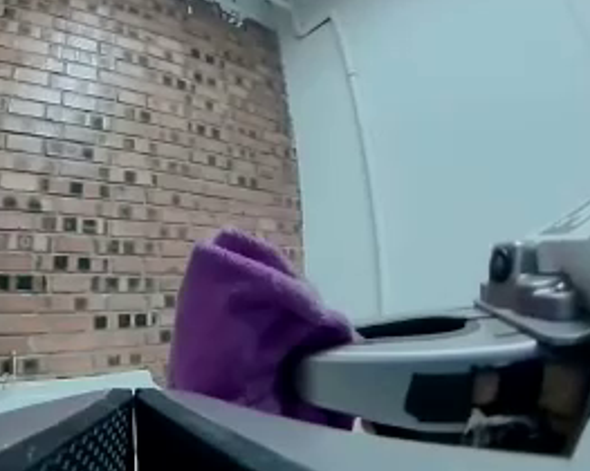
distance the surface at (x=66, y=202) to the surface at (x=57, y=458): 0.985 m
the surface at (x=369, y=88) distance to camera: 1.530 m
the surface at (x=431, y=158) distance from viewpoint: 1.384 m
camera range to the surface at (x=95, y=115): 0.922 m
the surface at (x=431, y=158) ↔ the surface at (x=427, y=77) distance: 0.321 m
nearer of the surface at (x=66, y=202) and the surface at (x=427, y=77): the surface at (x=66, y=202)
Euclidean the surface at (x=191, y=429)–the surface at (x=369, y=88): 1.646 m
